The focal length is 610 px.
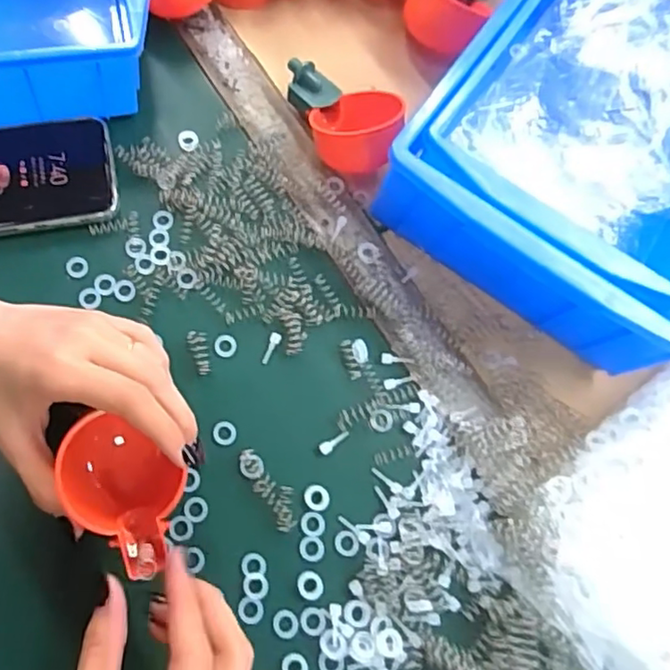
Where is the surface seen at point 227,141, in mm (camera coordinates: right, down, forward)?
(-78, -138, 413)

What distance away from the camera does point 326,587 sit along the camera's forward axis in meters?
0.36

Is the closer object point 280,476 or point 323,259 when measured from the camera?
point 280,476

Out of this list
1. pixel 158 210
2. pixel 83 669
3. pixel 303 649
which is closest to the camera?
pixel 83 669

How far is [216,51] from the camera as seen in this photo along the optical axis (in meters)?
0.43

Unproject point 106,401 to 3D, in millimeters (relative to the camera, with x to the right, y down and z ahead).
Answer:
(-110, 31, 279)

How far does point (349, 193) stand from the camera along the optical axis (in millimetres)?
433

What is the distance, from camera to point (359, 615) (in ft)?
1.18

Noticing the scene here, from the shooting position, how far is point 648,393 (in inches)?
16.51

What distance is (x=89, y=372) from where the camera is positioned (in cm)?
27.8

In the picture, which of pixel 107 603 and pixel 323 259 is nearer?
pixel 107 603

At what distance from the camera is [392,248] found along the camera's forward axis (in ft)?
1.40

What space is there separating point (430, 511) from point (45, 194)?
12.09 inches

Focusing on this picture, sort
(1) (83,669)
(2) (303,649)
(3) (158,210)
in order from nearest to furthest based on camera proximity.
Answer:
(1) (83,669), (2) (303,649), (3) (158,210)

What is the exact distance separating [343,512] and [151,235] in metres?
0.21

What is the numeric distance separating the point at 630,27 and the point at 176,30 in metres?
0.32

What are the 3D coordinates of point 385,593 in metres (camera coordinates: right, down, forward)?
(0.024, 0.144, 0.366)

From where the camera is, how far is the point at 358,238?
424mm

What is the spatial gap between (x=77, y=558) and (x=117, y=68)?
299 mm

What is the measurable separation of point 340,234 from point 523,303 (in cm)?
12.6

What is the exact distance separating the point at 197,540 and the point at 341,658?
0.10 meters

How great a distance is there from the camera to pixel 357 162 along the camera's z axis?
1.349ft
